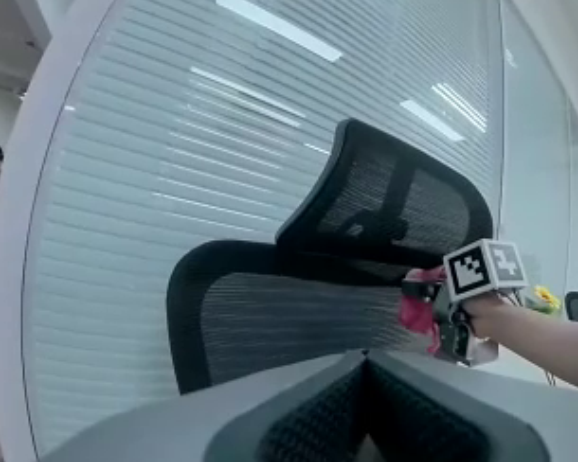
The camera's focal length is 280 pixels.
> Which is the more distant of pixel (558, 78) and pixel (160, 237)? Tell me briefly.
Pixel (558, 78) is deeper.
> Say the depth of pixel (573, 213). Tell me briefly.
Roughly 50.5 inches.
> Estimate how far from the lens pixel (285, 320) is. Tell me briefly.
Close to 15.2 inches.
